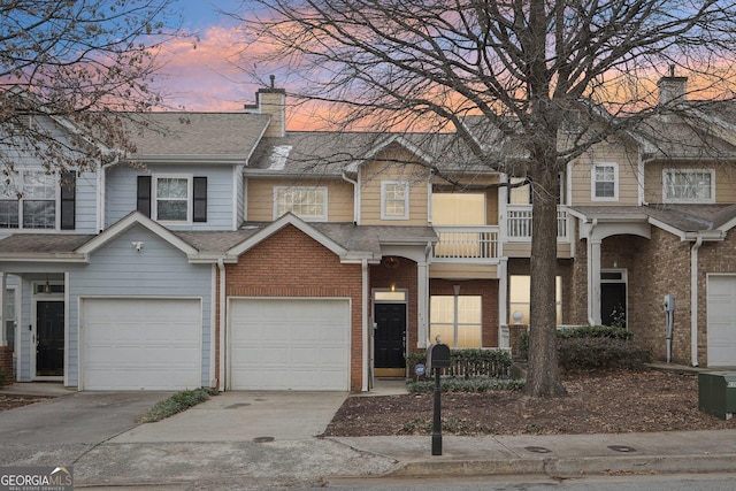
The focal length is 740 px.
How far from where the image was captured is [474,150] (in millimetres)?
12953

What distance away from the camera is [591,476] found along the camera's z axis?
8.88 m

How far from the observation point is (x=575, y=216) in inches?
830

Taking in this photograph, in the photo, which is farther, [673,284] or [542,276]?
[673,284]

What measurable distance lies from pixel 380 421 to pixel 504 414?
81.4 inches

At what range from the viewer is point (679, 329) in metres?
18.8

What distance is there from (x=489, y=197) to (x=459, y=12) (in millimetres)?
10133

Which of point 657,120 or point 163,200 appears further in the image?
point 163,200

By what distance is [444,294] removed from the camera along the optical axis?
22047 millimetres

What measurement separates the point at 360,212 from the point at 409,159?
2039 mm

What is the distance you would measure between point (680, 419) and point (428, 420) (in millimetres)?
4000

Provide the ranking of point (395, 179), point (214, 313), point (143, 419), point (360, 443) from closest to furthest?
1. point (360, 443)
2. point (143, 419)
3. point (214, 313)
4. point (395, 179)

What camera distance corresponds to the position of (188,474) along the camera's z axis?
351 inches

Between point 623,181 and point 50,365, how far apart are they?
1662 centimetres

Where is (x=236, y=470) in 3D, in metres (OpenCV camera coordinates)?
(-1.60, 2.75, 9.05)

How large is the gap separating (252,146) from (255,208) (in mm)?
1855

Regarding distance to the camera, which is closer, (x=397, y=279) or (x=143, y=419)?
(x=143, y=419)

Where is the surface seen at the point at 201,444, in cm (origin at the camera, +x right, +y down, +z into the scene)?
(-234, 280, 1046)

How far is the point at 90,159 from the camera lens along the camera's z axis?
1597 centimetres

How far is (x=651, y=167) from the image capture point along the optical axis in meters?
21.8

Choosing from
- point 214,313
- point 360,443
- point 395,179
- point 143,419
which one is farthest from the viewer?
point 395,179

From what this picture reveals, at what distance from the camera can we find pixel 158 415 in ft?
42.2

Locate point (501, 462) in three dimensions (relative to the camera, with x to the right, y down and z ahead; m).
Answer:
(1.63, 2.65, 9.04)
